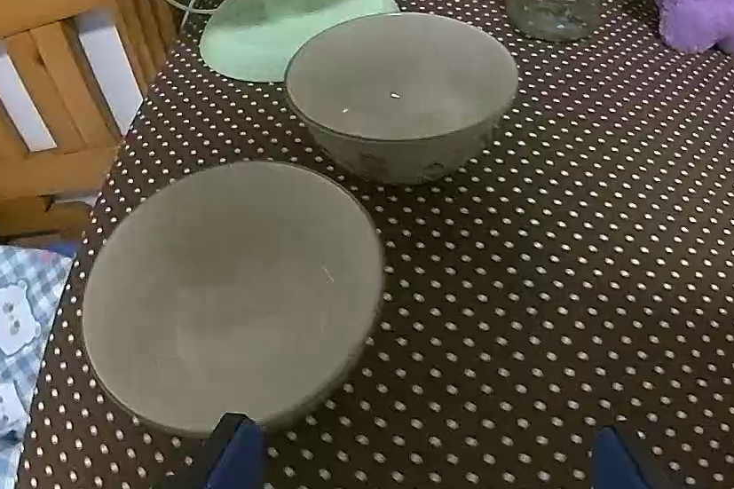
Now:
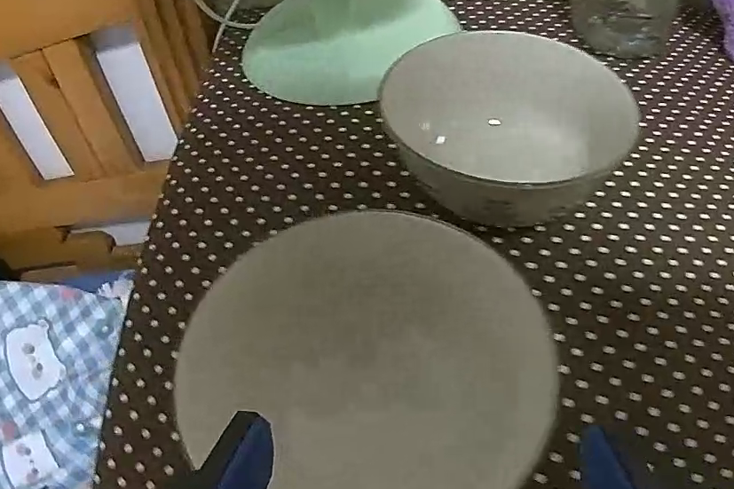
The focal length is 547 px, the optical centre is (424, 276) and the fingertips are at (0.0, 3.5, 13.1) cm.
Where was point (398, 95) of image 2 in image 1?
[304, 71]
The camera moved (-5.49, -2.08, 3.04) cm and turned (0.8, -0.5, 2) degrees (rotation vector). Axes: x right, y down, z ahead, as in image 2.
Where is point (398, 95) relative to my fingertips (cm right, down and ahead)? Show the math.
In image 1: (304, 71)
Lens distortion: too large to triangulate
Estimated depth ≈ 25.7 cm
Right of the camera ≈ -1.3 cm
Down from the camera ≈ -8.9 cm
From the fingertips = (right, down, depth) − fingertips = (-1.3, -8.9, 25.7) − (0.0, 3.5, 13.1) = (-1.3, -12.4, 12.6) cm
Between the fingers? no
